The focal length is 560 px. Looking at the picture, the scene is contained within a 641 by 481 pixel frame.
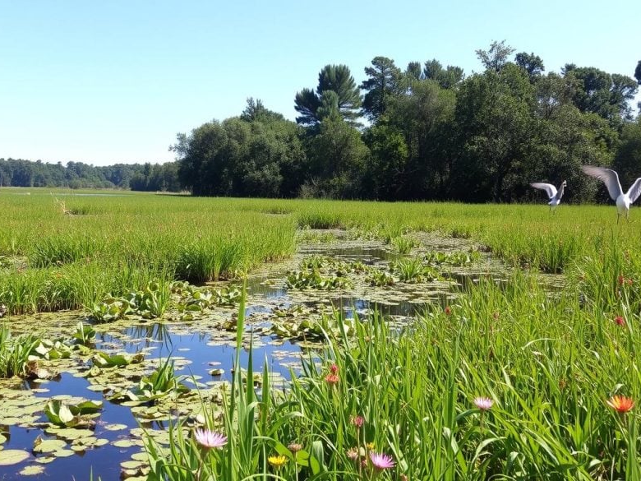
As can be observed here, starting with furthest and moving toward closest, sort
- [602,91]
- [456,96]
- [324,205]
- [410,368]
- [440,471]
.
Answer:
[602,91] → [456,96] → [324,205] → [410,368] → [440,471]

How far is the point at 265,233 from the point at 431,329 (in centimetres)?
801

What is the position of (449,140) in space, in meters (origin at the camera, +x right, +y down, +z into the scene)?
(9.15, -7.12, 40.12)

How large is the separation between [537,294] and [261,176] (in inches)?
2020

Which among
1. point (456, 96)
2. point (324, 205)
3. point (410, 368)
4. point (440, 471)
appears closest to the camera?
point (440, 471)

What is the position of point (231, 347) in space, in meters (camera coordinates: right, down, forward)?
(-0.79, 0.95, 4.92)

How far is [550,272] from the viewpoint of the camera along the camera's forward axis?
9.08m

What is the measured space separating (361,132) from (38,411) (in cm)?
5417

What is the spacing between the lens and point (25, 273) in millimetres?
6210

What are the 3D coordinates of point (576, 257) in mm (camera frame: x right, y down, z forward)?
(3665, 247, 8205)

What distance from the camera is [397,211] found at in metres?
20.2

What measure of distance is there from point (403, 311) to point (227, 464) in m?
4.83

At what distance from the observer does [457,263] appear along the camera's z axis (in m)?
9.85

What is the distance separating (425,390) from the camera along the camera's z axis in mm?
2254

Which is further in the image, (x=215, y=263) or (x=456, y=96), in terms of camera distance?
(x=456, y=96)

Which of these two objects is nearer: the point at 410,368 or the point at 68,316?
the point at 410,368

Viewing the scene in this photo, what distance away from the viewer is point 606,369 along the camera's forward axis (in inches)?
92.4

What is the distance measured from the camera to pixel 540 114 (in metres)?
36.6

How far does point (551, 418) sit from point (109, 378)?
9.76ft

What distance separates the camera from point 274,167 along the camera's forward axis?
5462cm

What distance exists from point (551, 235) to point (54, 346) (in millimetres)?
8072

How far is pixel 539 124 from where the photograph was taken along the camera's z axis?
35.1m

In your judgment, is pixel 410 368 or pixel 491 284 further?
pixel 491 284
